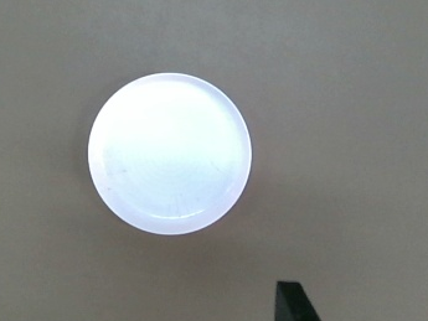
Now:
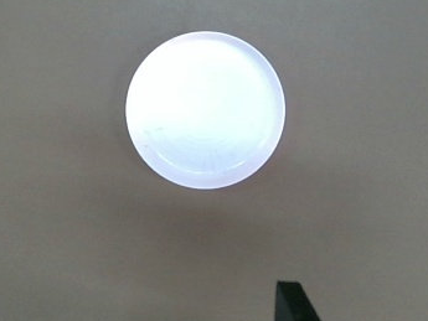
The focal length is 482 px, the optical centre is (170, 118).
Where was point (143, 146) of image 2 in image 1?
[106, 190]
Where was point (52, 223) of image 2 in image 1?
[10, 268]
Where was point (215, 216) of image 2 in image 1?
[180, 262]
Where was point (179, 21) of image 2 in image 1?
[145, 62]
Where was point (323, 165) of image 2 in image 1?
[291, 211]
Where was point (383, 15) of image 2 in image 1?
[350, 59]
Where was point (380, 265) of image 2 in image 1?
[350, 316]
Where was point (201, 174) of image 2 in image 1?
[166, 219]
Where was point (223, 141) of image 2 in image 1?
[189, 185]
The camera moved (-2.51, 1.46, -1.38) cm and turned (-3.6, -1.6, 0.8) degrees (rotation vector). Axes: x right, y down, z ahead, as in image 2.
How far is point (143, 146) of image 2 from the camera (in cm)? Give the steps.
In image 1: (106, 190)
Lens distortion: small
Without the rotation = (106, 190) rotated by (3.6, 1.6, -0.8) degrees = (121, 160)
Shift in x = 121 - 143 = -22 px
Pixels from centre = 121 - 170 = -49 px
Depth = (focal length × move right - pixels from centre × move ahead) / shift = (482 × (-2.51) - (-49) × (-1.38)) / (-22) = (-1209.82 - 67.62) / (-22) = -1277.44 / (-22) = 58.1 cm
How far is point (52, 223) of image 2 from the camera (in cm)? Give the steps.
In image 1: (10, 268)
Lens distortion: small
Without the rotation = (10, 268) rotated by (3.6, 1.6, -0.8) degrees = (29, 236)
Shift in x = 29 - 52 = -23 px
Pixels from centre = 29 - 170 = -141 px
Depth = (focal length × move right - pixels from centre × move ahead) / shift = (482 × (-2.51) - (-141) × (-1.38)) / (-23) = (-1209.82 - 194.58) / (-23) = -1404.4 / (-23) = 61.1 cm
